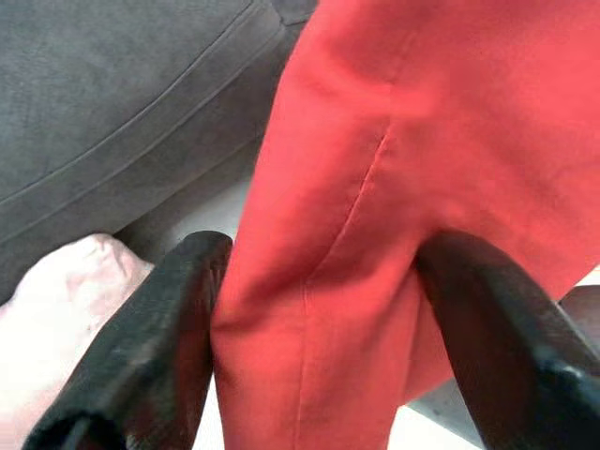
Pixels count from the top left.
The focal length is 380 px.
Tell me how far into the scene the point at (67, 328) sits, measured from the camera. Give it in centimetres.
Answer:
43.6 centimetres
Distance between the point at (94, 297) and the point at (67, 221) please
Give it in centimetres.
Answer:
10.3 centimetres
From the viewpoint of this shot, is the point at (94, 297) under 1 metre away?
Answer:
yes
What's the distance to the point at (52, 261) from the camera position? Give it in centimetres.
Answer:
42.6 centimetres
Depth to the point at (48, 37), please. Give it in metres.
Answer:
0.357 metres
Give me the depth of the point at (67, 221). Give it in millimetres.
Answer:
409 millimetres
